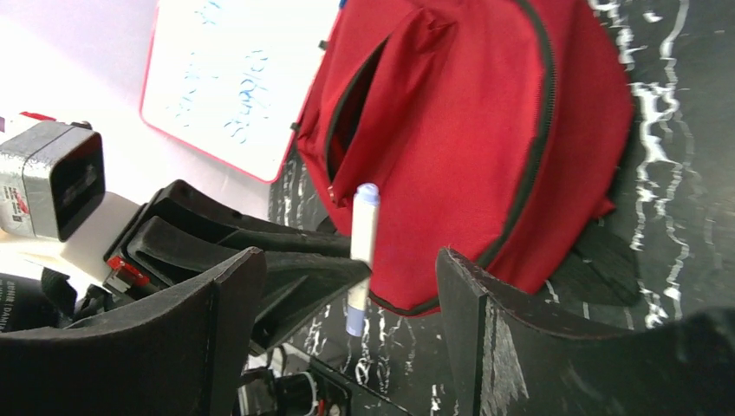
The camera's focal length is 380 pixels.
Query: Please compare the pen seen at (362, 234) and the spot at pixel (234, 196) and say which is nearer to the camera.
[A] the pen seen at (362, 234) [B] the spot at pixel (234, 196)
Result: A
Query: What's the depth to the spot at pixel (42, 211)?
[A] 3.0 inches [B] 1.4 inches [C] 6.3 inches [D] 0.7 inches
Result: C
Query: Of the spot at pixel (29, 185) and the bag seen at (485, 113), is the latter farther from the camera?
[A] Yes [B] No
Result: A
Query: Which sits further from the lens, the spot at pixel (160, 170) or the spot at pixel (618, 204)?
[A] the spot at pixel (160, 170) [B] the spot at pixel (618, 204)
Result: A
